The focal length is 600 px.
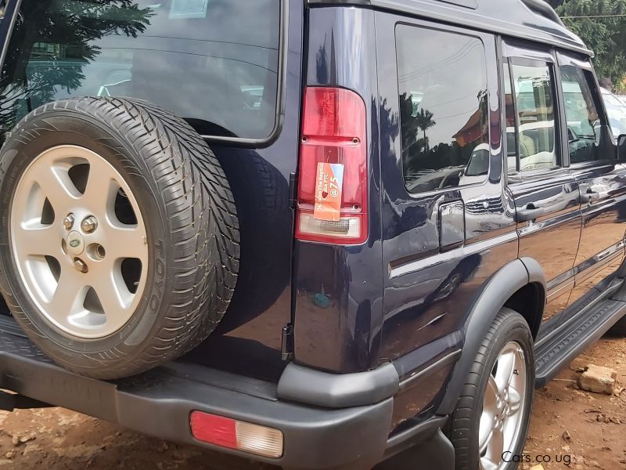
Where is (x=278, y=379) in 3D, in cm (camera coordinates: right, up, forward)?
(-11, -45, 188)

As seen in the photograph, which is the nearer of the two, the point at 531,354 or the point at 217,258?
the point at 217,258

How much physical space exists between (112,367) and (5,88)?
1360mm

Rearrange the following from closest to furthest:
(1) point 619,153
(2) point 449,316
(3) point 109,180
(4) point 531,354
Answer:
(3) point 109,180, (2) point 449,316, (4) point 531,354, (1) point 619,153

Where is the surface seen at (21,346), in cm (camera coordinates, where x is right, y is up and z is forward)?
(-103, -40, 214)

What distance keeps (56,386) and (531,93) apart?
232 cm

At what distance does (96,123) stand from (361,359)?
103 cm

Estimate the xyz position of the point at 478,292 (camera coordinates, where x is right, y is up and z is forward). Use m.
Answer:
(0.62, -0.22, 2.27)

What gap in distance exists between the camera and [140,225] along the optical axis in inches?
68.3

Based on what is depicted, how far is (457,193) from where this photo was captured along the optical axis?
2104mm

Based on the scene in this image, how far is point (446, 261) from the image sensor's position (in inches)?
80.4

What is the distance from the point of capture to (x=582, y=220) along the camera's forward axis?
3.15m

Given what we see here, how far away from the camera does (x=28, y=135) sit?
1844 millimetres

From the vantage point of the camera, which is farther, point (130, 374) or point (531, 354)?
point (531, 354)

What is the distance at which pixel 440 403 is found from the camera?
2.16 meters

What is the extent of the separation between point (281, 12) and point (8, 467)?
7.60 ft

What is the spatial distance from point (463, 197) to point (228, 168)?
835 millimetres

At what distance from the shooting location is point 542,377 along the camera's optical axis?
9.25ft

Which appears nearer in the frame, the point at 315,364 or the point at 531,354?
the point at 315,364

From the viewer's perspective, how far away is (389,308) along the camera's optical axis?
6.01 ft

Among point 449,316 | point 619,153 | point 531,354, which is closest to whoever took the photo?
point 449,316

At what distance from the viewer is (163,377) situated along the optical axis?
1.95m

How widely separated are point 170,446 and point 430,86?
2.05 m
